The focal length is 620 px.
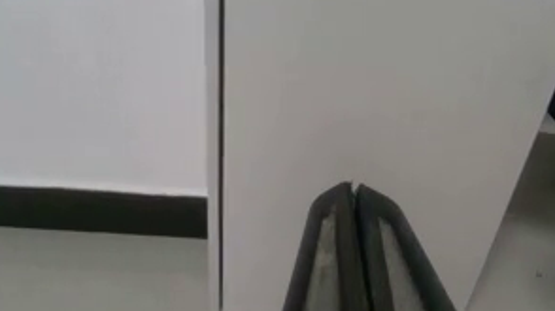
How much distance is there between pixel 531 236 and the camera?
631 millimetres

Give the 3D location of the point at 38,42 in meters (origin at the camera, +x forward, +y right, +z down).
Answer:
(0.632, -0.232, -0.108)

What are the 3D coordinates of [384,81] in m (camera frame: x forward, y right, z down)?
(0.383, 0.065, -0.044)

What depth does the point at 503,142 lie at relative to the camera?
410 millimetres

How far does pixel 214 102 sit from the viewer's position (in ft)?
1.261

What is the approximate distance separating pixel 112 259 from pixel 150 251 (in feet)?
0.143

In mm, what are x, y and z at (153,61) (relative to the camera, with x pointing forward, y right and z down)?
(639, -122, -92)

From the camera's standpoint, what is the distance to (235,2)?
352mm

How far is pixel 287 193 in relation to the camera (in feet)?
1.408

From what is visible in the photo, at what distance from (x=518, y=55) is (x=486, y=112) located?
0.040 meters

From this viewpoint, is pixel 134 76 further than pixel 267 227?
Yes

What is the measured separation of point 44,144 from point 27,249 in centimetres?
13.1

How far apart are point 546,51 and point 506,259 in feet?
0.953

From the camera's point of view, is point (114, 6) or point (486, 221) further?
point (114, 6)

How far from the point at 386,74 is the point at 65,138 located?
42.8 centimetres

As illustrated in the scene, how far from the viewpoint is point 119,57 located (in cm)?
63.8

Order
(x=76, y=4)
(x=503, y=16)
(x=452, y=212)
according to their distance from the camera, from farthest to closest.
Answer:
(x=76, y=4) > (x=452, y=212) > (x=503, y=16)

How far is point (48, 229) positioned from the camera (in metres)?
0.748

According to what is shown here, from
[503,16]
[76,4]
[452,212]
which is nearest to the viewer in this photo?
[503,16]

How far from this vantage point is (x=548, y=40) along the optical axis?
1.217ft

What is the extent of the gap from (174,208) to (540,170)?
0.424 meters

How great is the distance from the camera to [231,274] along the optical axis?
474 millimetres

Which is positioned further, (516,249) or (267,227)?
(516,249)
